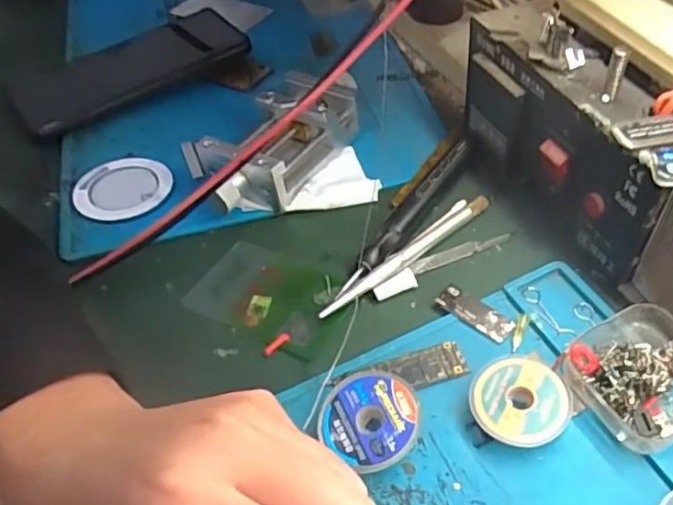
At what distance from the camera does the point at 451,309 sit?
310 mm

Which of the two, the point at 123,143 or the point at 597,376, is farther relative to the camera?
the point at 123,143

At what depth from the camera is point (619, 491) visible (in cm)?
23.5

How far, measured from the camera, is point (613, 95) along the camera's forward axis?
0.282 metres

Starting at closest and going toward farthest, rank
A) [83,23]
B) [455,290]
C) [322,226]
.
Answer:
[455,290]
[322,226]
[83,23]

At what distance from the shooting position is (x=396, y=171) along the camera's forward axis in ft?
1.314

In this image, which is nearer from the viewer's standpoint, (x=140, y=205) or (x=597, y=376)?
(x=597, y=376)

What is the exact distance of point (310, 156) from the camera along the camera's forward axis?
15.55 inches

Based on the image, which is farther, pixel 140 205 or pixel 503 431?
pixel 140 205

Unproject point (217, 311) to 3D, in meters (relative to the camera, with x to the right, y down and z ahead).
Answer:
(-0.062, 0.033, 0.338)

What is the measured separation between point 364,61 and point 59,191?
0.727ft

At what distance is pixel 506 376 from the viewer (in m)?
0.267

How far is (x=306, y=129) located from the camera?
40.3cm

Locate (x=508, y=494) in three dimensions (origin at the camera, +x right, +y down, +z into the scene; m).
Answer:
(0.074, 0.104, 0.242)

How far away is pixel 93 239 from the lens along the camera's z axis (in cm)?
38.3

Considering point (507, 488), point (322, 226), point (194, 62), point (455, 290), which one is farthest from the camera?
point (194, 62)

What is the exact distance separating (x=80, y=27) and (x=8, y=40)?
0.066 metres

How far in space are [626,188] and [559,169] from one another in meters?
0.047

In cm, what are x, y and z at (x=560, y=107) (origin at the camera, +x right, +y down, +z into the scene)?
(11.6, -7.4, 29.9)

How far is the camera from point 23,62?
0.542 m

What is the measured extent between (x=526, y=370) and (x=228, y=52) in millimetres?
348

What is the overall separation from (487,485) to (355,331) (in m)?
0.106

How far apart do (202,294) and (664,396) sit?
9.66 inches
